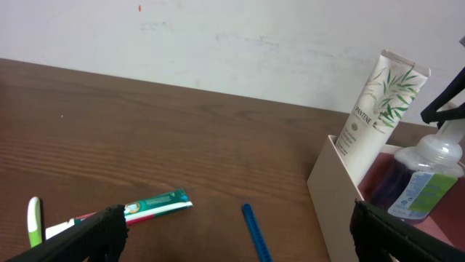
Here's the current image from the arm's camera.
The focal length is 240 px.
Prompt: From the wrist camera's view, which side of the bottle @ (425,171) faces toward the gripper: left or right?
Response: left

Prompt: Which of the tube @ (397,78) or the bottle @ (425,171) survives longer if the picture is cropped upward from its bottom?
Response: the tube

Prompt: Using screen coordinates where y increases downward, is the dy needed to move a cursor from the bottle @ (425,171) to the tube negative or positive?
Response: negative

